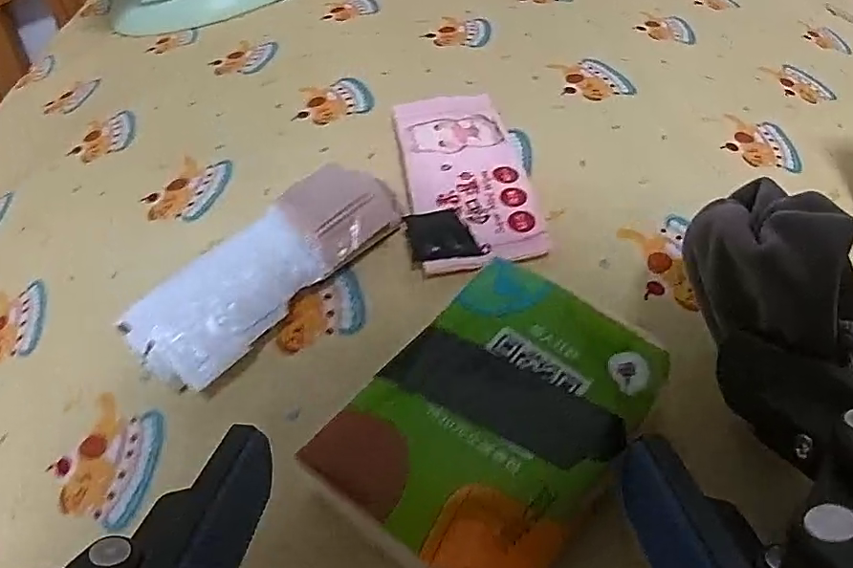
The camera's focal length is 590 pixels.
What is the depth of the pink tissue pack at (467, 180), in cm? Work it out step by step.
Real span: about 4.1 cm
Endpoints: (408, 193), (525, 169)
Span in the image = sqrt((525 - 408)^2 + (193 - 169)^2) = 119 px
Distance from the camera = focal length * real span / span in the image = 590 * 4.1 / 119 = 20.3 cm
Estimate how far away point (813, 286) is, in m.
0.10
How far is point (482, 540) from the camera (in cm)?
10.2
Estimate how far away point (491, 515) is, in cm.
10.5
